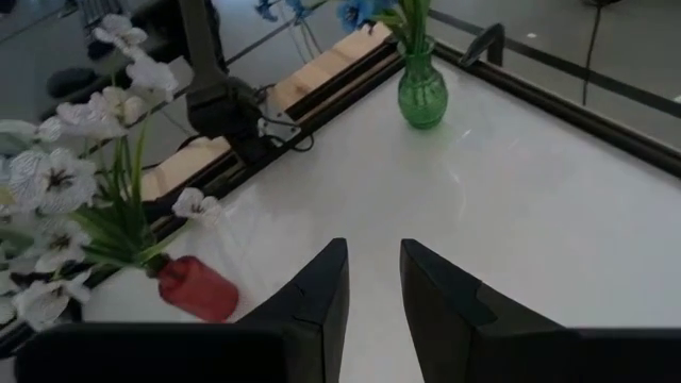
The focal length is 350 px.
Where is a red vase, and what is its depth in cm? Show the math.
Location: (197, 287)
Endpoints: (184, 310), (212, 270)
Apparent size = sqrt((212 - 184)**2 + (310 - 270)**2) = 49 px
Physical size ~ 5.5 cm
Depth = focal length * physical size / apparent size = 350 * 5.5 / 49 = 39.3 cm
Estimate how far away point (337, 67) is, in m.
0.681
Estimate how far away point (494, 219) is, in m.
0.431
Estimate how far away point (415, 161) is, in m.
0.514
